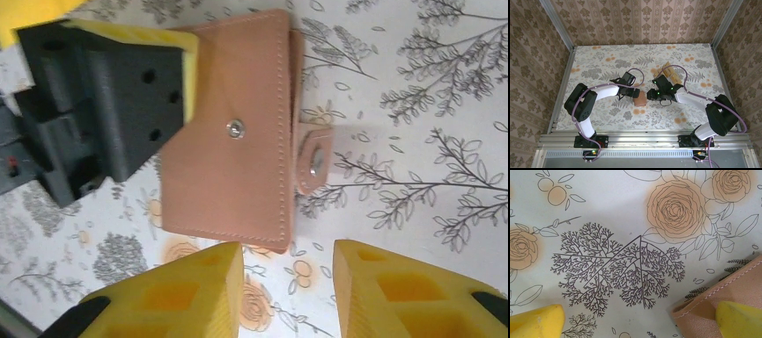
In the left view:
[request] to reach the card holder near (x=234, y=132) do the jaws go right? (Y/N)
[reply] N.
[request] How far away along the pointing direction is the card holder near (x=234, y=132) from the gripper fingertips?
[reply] 7.1 cm.
